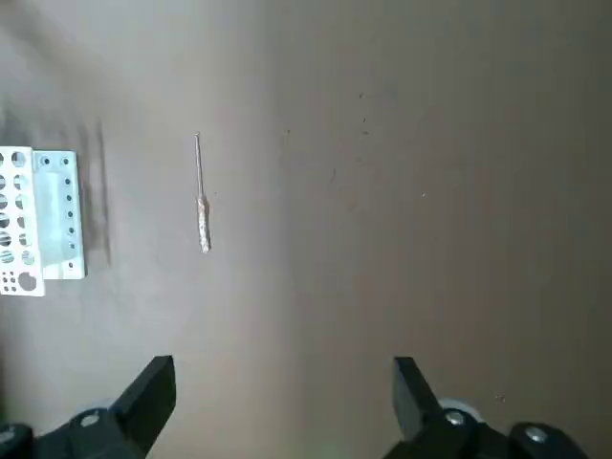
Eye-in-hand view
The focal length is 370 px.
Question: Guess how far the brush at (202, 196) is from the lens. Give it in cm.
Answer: About 60.6 cm.

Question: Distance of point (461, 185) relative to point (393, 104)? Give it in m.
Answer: I get 0.161 m.

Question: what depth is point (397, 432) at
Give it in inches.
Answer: About 25.2 in.

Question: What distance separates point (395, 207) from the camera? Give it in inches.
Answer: About 22.9 in.

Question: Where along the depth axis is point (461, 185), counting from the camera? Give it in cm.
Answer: Approximately 56.8 cm.

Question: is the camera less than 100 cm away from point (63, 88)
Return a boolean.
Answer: True

